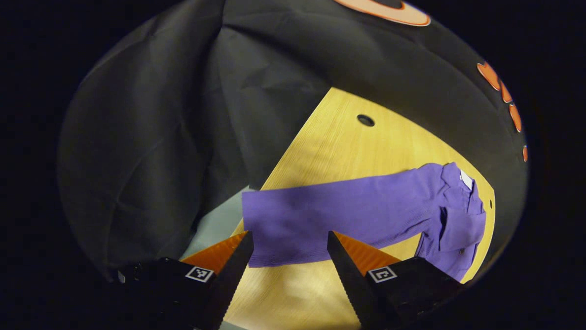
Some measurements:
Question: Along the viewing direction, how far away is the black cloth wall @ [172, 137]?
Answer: It's roughly 37.3 centimeters from the lens.

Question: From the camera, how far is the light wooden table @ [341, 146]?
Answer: Around 31.9 centimeters.

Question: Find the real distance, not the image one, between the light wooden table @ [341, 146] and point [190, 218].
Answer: Around 70.7 centimeters.

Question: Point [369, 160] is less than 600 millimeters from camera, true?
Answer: Yes

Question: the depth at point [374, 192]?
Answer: Looks like 25.8 centimeters.

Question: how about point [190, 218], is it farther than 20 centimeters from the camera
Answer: Yes

